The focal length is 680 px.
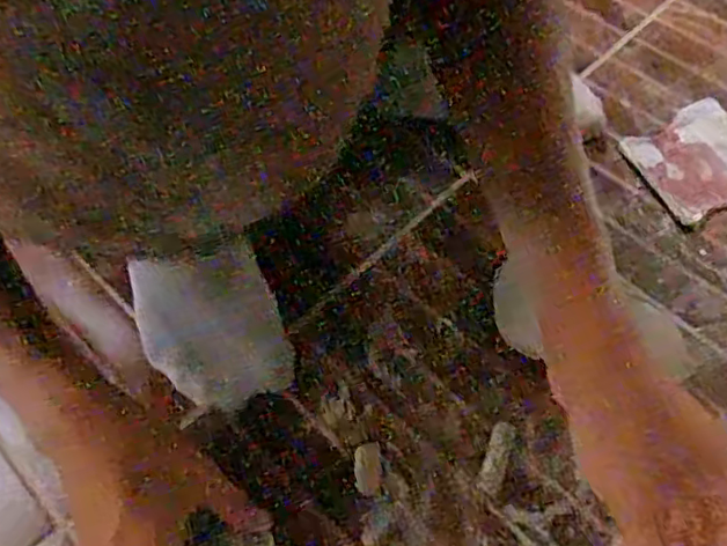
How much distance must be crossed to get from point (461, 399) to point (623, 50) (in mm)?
388

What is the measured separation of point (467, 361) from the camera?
1.548ft

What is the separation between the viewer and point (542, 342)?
18.70 inches

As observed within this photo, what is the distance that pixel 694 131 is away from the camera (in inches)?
22.48

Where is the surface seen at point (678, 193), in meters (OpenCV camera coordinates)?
(0.250, -0.063, 0.542)

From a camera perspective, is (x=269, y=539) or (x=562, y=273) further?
(x=562, y=273)

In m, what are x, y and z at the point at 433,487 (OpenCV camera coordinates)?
(0.044, 0.136, 0.434)

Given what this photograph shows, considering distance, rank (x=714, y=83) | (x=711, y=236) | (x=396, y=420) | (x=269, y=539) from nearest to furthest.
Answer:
(x=269, y=539), (x=396, y=420), (x=711, y=236), (x=714, y=83)

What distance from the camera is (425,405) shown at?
46.1cm

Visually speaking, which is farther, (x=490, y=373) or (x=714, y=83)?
(x=714, y=83)

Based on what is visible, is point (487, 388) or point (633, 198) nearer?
point (487, 388)

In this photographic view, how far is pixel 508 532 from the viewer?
418mm

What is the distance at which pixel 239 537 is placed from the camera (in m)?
0.423

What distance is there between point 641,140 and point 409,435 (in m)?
0.316

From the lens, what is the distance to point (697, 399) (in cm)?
46.1

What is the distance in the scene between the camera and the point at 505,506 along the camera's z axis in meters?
0.426

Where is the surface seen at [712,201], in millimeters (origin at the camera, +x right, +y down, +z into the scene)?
(275, -56, 539)

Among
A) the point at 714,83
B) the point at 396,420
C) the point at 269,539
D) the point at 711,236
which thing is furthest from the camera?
the point at 714,83

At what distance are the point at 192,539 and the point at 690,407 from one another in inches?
13.18

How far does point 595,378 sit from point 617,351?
0.028 m

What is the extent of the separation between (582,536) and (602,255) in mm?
202

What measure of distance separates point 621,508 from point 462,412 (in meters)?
0.113

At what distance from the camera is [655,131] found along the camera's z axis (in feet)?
1.877
